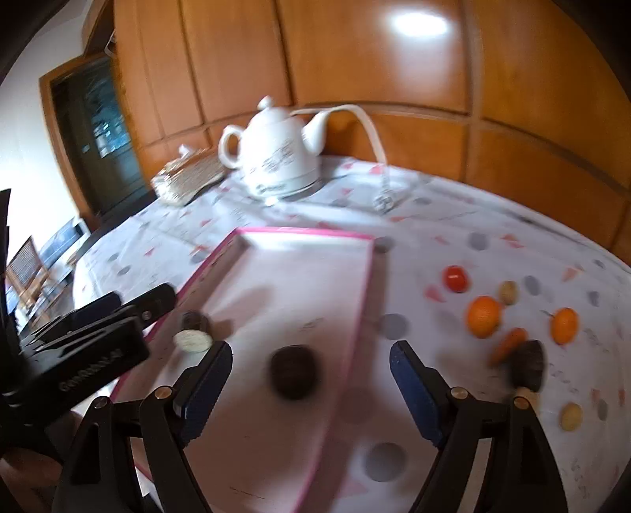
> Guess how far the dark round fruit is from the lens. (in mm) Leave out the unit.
167
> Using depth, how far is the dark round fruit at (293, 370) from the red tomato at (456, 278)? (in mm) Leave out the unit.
185
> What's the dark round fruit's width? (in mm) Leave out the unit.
38
